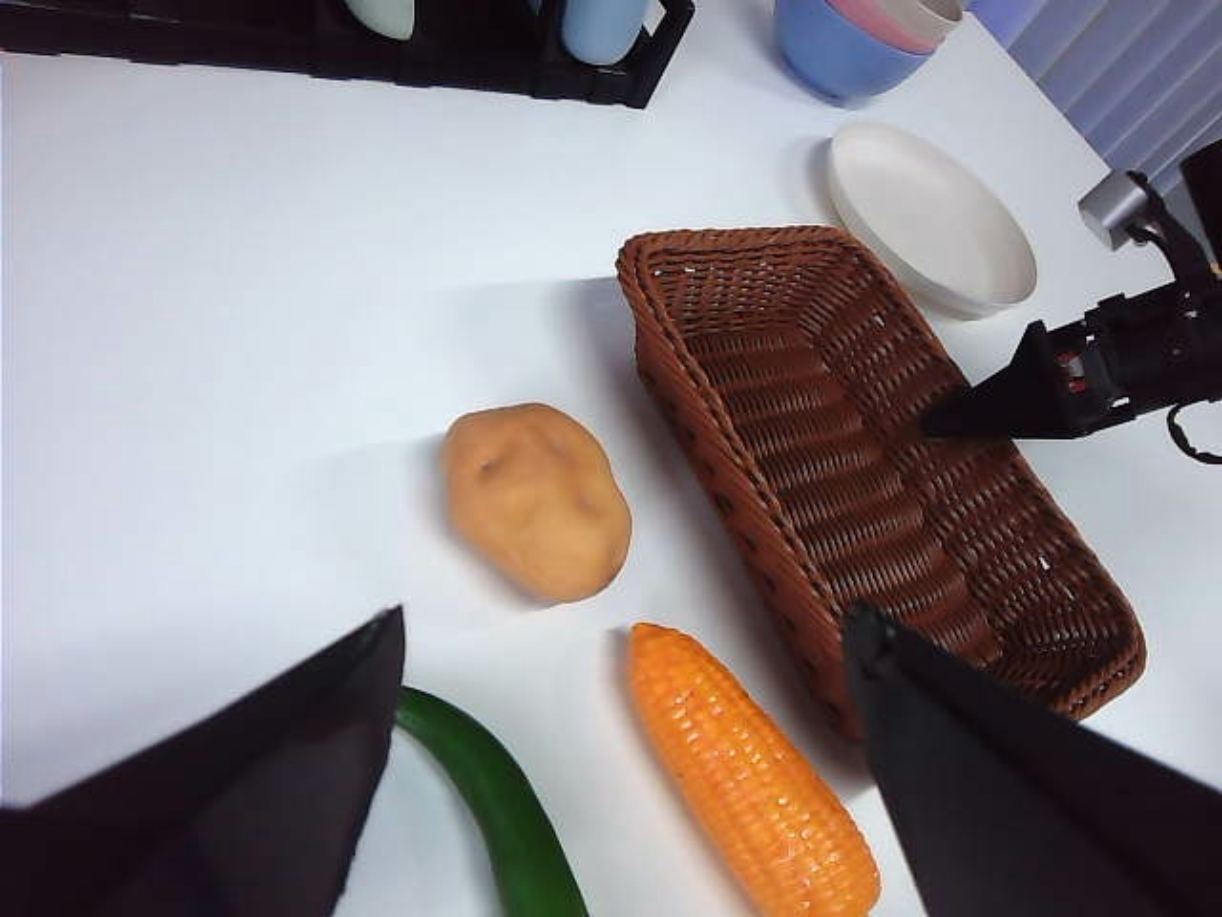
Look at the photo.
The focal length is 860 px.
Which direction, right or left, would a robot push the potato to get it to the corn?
right

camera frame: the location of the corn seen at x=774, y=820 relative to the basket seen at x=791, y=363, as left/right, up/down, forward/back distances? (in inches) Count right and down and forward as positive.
[-1.8, +7.3, -8.0]

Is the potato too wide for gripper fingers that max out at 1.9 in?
yes

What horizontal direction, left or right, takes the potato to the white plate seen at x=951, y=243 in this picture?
right

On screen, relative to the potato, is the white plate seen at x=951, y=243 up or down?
up

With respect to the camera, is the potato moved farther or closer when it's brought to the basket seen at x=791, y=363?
farther

